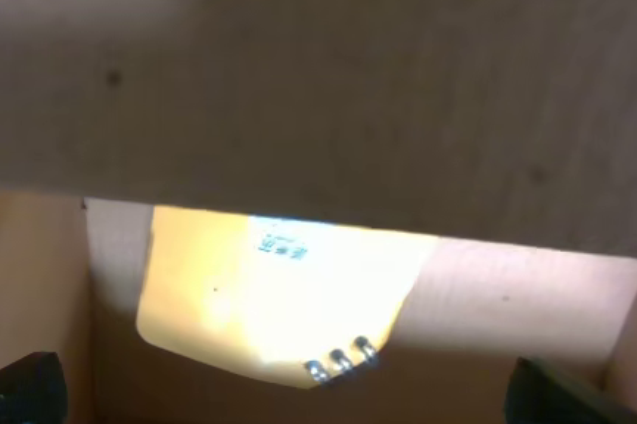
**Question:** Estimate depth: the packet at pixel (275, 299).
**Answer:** 14.2 cm.

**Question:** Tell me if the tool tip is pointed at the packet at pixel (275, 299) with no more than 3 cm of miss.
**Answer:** Yes.

